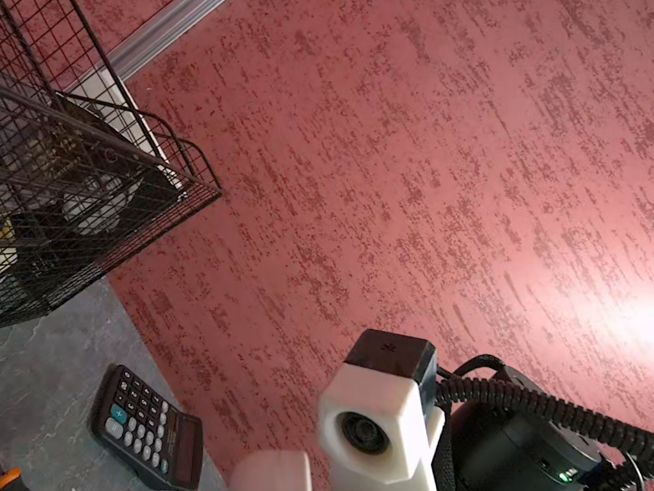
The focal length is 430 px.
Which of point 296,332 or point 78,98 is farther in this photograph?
point 296,332

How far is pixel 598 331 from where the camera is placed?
0.721 meters

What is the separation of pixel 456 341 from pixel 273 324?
0.955 ft

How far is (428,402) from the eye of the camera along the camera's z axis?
15.9cm

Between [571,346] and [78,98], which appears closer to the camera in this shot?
[78,98]

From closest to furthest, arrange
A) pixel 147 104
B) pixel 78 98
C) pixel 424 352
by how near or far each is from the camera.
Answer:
1. pixel 424 352
2. pixel 78 98
3. pixel 147 104

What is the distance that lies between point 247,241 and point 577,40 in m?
0.559

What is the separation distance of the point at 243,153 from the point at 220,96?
0.094 meters

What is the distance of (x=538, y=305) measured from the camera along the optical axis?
717mm

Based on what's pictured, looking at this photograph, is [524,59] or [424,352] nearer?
[424,352]

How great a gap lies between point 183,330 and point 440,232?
44.4cm

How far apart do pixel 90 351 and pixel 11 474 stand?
0.213 meters

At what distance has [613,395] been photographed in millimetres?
725

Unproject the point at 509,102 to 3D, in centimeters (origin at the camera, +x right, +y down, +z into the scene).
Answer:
(26.5, -19.7, 70.8)

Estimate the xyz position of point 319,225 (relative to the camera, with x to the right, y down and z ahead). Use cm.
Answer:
(-1.6, -2.9, 70.4)

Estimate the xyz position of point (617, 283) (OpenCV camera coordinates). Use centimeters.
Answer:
(42.9, 5.8, 72.0)

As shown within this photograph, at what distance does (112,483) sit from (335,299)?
406 mm

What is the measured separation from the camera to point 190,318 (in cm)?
70.2

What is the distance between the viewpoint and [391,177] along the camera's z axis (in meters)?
0.706

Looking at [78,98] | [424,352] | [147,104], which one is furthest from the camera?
[147,104]

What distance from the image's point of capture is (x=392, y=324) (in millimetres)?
711

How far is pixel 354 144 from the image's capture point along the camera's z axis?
0.703m

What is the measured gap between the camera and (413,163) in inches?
27.80
